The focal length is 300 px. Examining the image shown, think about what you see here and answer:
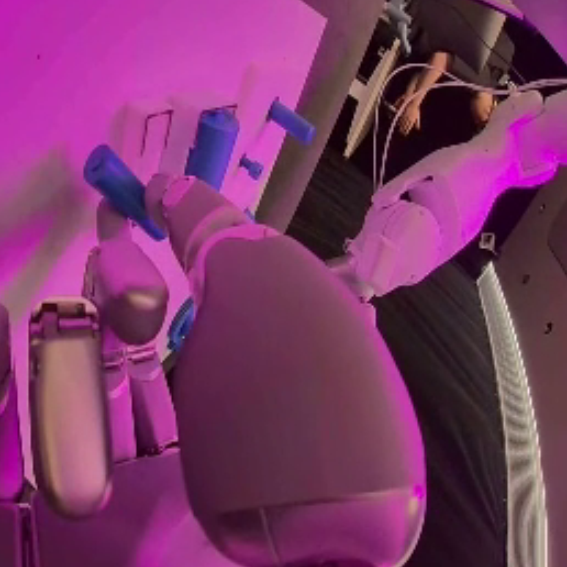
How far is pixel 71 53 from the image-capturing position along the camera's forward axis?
0.072 m

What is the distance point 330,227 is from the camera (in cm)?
179.9

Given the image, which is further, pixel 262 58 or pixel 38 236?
pixel 262 58

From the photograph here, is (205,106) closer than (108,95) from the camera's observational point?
No

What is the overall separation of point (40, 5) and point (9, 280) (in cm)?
9.2

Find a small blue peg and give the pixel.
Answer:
(119, 185)

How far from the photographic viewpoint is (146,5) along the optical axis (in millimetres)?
91

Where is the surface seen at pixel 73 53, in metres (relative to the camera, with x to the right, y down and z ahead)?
(-0.067, -0.067, 0.072)

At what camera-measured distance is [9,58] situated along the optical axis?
0.169 ft

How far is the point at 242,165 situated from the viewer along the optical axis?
0.835ft

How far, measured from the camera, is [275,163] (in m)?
0.396

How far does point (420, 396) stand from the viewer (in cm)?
137.7

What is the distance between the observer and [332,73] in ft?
1.430

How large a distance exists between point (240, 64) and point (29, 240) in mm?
160

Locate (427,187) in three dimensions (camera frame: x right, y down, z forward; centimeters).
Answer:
(19.8, -9.8, 38.3)

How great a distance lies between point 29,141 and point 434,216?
0.413 m

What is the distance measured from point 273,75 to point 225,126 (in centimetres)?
11.7

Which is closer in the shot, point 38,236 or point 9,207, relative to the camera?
point 9,207
